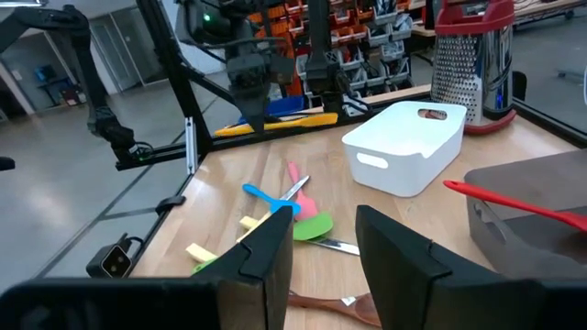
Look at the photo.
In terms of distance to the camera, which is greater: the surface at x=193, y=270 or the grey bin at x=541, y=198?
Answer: the surface at x=193, y=270
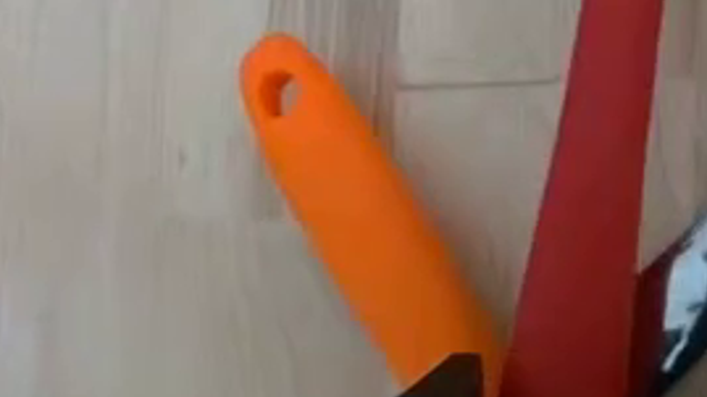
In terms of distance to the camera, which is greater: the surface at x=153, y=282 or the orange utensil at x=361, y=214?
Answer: the surface at x=153, y=282
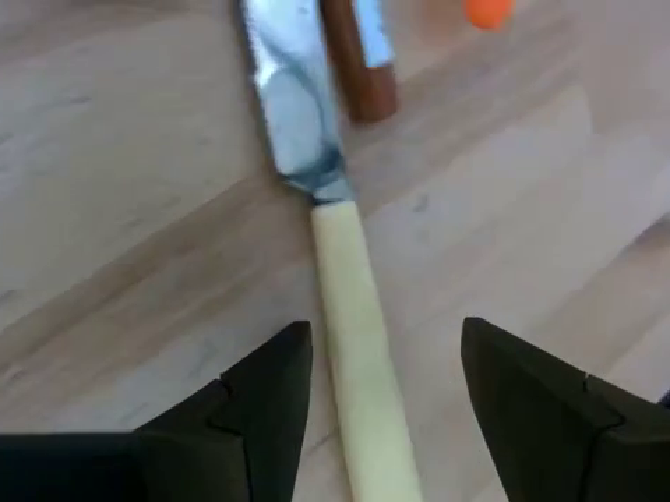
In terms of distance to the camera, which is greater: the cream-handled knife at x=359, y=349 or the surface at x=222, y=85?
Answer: the cream-handled knife at x=359, y=349
